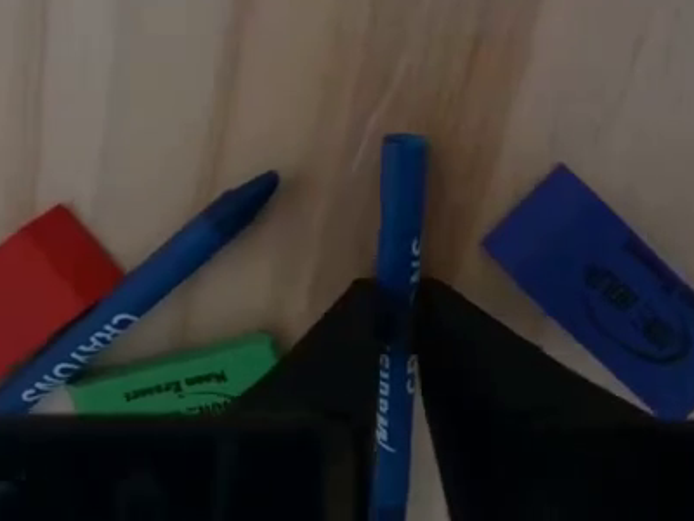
<question>If the gripper and the red eraser at (x=2, y=309) were listed in the camera's left-to-right order, would the red eraser at (x=2, y=309) come first?</question>
<answer>yes</answer>
<question>Using pixel coordinates with the origin at the top-left corner, does the green eraser at (x=172, y=377) have a smaller x value than the blue crayon at (x=398, y=271)?</question>
<answer>yes</answer>
<question>Which sits closer to the frame's left border: the blue eraser at (x=618, y=290) or the green eraser at (x=172, y=377)?</question>
<answer>the green eraser</answer>
<question>Suppose the robot is aiming for the blue crayon at (x=398, y=271) but is positioned above the blue eraser at (x=618, y=290) by mistake. To fix this, should it move left or right?</question>
<answer>left</answer>
